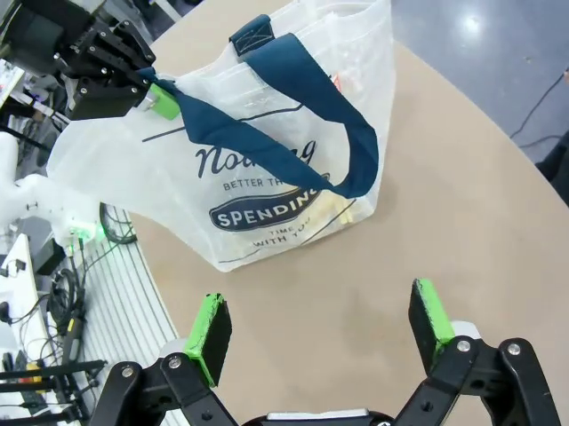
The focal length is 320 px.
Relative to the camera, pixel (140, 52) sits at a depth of 23.0 cm.
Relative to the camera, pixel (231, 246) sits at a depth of 39.2 cm.
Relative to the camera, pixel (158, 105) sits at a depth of 24.9 cm.
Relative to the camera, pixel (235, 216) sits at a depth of 35.2 cm.
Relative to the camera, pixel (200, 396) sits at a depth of 7.5 cm.
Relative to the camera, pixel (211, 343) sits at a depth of 10.7 cm.
